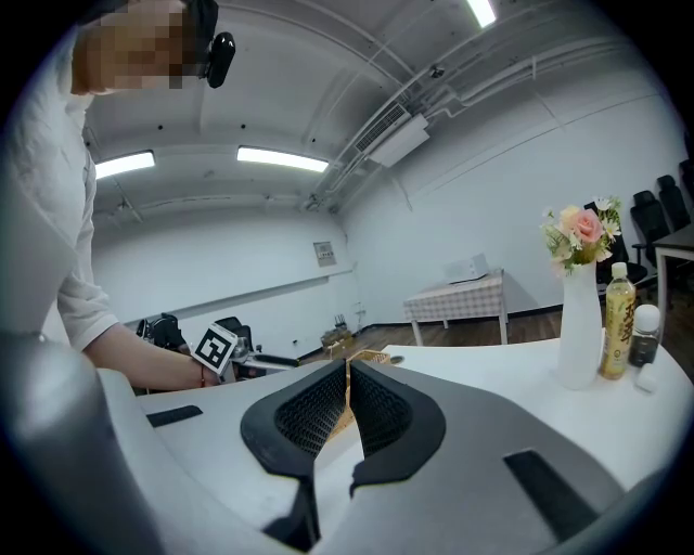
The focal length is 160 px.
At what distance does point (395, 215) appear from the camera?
2.743 m

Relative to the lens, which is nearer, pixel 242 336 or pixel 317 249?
pixel 242 336

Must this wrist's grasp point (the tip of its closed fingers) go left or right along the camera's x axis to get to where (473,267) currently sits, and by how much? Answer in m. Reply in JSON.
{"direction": "right", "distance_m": 1.289}

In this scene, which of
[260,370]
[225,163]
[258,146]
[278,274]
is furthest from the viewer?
[278,274]

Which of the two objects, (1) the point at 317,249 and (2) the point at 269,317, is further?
(1) the point at 317,249

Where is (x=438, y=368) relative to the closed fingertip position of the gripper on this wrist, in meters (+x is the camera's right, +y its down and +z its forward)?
(0.275, 0.217, 0.311)

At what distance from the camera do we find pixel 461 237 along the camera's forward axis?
2012mm

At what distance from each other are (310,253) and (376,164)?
213.5 cm

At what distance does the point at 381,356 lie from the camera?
463 mm

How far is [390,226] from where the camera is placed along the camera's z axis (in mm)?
2860

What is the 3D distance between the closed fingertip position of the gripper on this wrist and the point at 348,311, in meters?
3.463

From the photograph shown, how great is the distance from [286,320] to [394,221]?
2.585m

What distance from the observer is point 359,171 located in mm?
2743

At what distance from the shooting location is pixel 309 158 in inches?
71.08

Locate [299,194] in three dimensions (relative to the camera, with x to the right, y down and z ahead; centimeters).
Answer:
(-93.0, -157.9, 283.7)

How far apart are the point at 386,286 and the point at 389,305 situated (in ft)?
1.251

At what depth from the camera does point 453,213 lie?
2.016m

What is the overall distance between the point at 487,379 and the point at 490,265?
2192 millimetres

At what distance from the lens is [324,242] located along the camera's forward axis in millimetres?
3474

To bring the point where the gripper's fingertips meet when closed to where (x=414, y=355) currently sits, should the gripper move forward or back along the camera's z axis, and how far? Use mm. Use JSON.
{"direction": "forward", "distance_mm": 436}

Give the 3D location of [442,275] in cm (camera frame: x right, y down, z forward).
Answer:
(144.8, -3.1, 232.2)

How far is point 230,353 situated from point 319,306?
298.0 centimetres

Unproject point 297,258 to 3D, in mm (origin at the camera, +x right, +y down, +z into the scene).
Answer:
(-982, -371, 3043)

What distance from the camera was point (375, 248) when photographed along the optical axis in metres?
3.209

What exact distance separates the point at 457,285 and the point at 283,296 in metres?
2.624

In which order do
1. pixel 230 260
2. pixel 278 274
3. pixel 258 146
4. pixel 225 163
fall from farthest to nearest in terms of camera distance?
1. pixel 278 274
2. pixel 230 260
3. pixel 225 163
4. pixel 258 146
